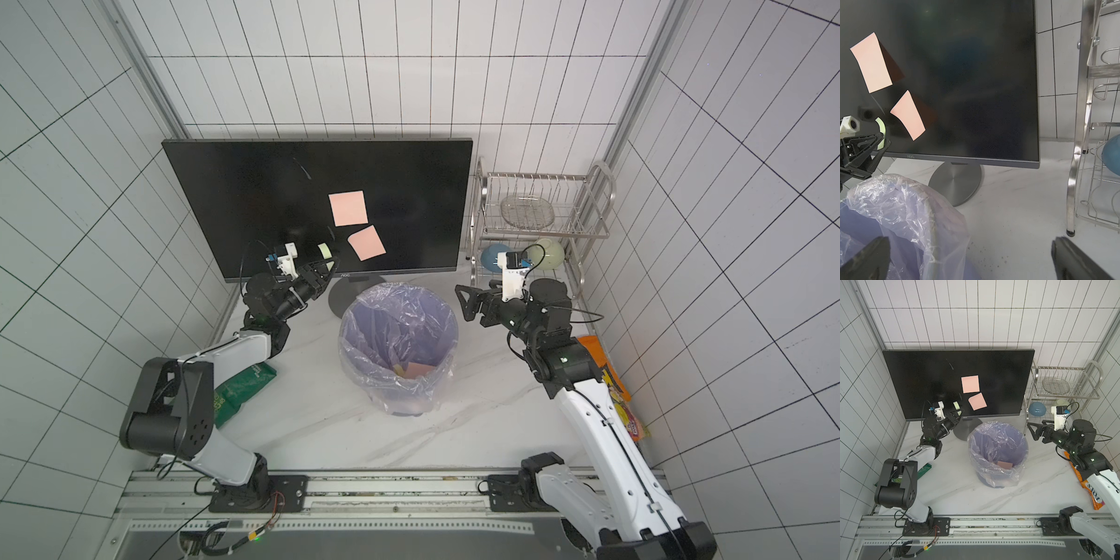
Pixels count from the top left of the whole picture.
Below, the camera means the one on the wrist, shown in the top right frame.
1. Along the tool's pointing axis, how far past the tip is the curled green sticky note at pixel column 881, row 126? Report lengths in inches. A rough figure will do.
12
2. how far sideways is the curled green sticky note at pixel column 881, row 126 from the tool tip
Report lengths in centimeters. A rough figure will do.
21 to the left
